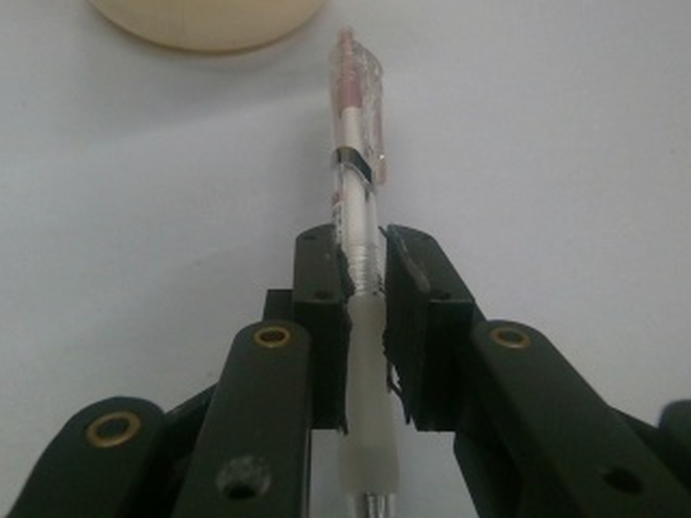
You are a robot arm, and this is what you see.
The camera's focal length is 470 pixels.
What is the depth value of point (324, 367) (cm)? I'd say 8.2 centimetres.
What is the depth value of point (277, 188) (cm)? I'd say 14.7 centimetres.
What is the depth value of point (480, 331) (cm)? I'd say 7.8 centimetres.
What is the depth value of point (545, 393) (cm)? I'd say 6.4 centimetres.
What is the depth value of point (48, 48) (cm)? I'd say 16.3 centimetres.
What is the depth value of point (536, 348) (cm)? I'd say 7.4 centimetres.
